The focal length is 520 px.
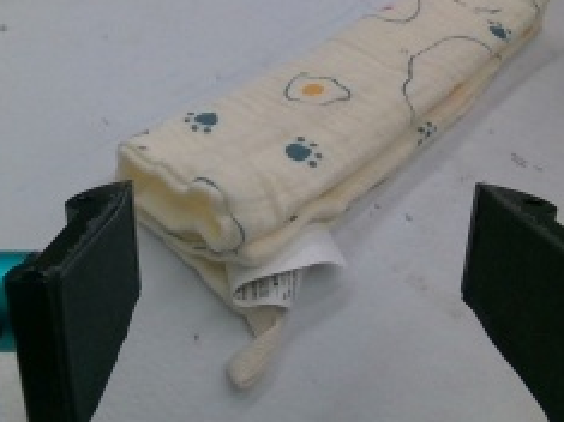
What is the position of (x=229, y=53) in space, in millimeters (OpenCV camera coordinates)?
(-30, -89, 289)

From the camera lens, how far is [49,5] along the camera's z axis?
11.80 inches

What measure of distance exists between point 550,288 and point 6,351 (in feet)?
0.275

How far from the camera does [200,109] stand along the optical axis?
224 mm

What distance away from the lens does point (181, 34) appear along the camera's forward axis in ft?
0.971

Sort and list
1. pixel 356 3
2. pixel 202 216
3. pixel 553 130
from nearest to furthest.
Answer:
1. pixel 202 216
2. pixel 553 130
3. pixel 356 3

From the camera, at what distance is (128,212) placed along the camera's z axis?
9.9 centimetres

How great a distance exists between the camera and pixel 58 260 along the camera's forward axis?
7.2 centimetres

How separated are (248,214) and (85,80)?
0.144 m

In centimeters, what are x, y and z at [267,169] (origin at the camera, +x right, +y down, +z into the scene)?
(-0.6, -1.6, 19.2)

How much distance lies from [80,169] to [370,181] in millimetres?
126

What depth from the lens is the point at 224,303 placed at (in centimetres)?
19.3

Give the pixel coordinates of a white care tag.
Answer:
[279, 276]

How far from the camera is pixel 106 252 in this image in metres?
0.086

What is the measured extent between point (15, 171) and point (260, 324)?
127mm

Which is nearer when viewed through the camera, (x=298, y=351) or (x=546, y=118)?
(x=298, y=351)

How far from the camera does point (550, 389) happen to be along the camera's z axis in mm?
81
